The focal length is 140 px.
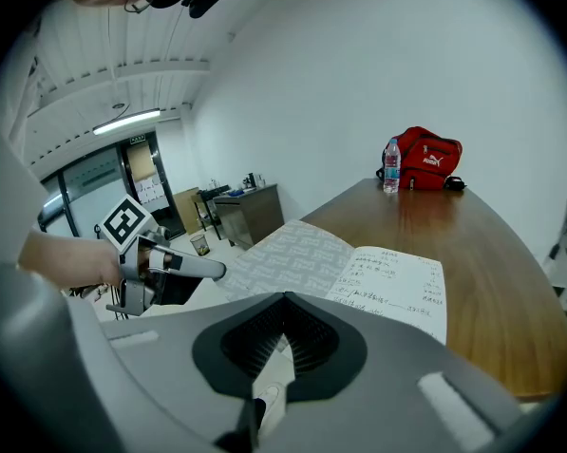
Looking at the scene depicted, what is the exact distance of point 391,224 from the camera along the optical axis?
0.954 ft

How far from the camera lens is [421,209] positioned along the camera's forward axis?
1.036 ft

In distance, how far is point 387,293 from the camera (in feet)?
0.457

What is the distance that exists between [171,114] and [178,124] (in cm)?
28.9

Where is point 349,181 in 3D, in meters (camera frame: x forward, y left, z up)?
(0.933, -0.469, 0.316)

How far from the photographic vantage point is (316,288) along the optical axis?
186 mm

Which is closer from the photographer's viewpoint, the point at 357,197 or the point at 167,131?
the point at 357,197

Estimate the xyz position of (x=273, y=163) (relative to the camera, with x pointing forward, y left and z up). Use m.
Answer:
(1.368, 0.106, 0.628)

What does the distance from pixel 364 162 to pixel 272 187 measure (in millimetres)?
897

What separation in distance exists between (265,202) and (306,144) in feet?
2.177

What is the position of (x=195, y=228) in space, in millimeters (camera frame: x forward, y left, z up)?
(3019, 2031, -46)

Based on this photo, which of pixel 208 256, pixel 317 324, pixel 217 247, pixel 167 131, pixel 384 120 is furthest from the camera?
pixel 167 131

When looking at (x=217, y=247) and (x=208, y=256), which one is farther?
(x=217, y=247)

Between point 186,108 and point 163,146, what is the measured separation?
962mm

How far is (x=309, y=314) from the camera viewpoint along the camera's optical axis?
75mm

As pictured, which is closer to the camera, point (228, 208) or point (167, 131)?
point (228, 208)

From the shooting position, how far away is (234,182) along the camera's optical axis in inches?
79.98

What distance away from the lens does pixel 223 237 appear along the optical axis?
2349 mm

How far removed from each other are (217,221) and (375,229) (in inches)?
95.06

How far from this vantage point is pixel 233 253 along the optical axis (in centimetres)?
183.0

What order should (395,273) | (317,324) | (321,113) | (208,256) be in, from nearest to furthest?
(317,324) → (395,273) → (321,113) → (208,256)

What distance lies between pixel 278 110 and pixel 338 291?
4.609ft

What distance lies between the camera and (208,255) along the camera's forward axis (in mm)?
1904
